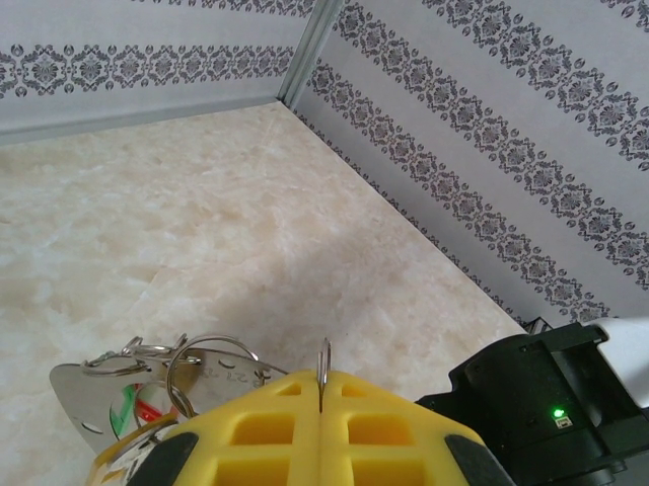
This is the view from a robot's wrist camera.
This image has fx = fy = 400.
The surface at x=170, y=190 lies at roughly 576 mm from the camera.
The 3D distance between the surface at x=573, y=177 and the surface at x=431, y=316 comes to 338 mm.
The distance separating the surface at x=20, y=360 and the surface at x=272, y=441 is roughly 398 mm.
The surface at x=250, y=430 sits 72 mm from the camera.
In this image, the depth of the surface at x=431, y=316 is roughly 651 mm.
